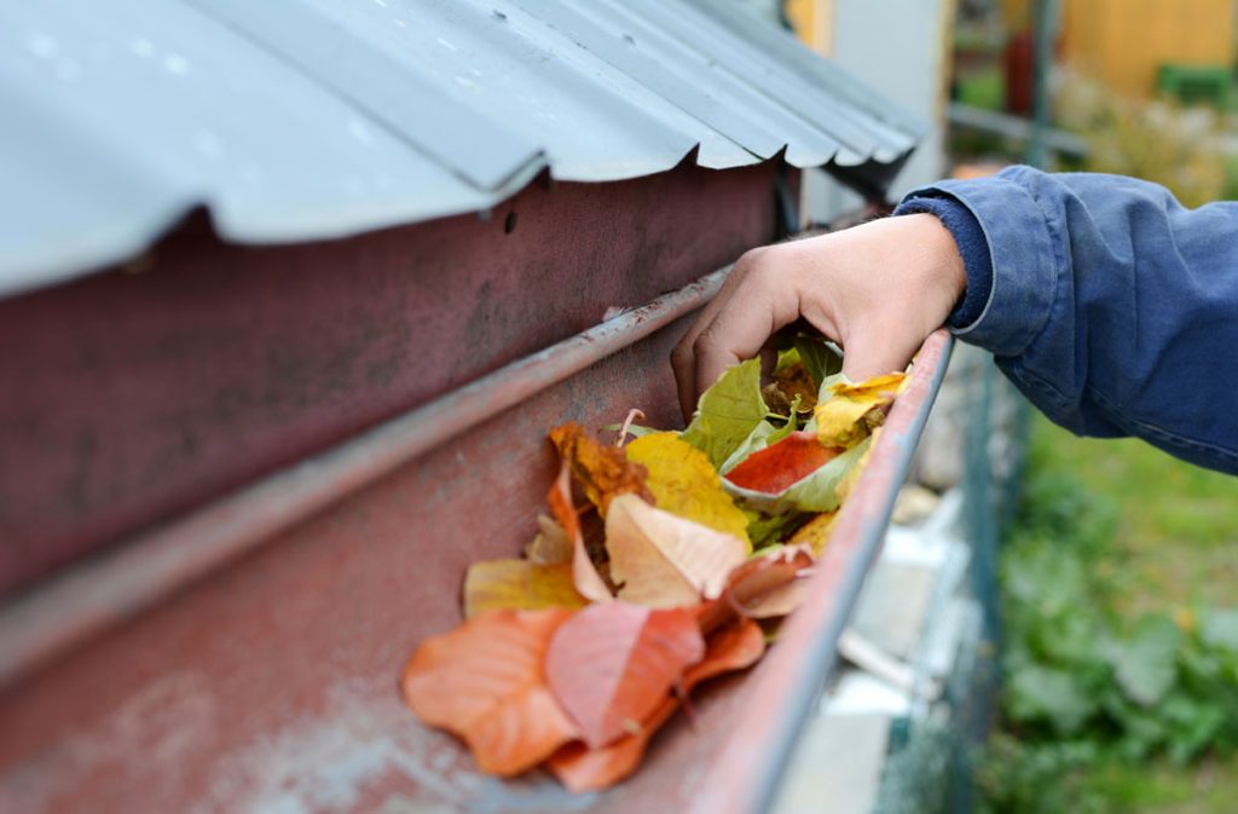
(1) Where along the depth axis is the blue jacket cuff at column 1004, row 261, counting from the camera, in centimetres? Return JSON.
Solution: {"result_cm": 85.2}
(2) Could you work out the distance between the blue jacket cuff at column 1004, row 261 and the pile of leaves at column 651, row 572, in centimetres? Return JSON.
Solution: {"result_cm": 31.8}
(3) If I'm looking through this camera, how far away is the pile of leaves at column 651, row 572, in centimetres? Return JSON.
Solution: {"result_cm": 61.6}
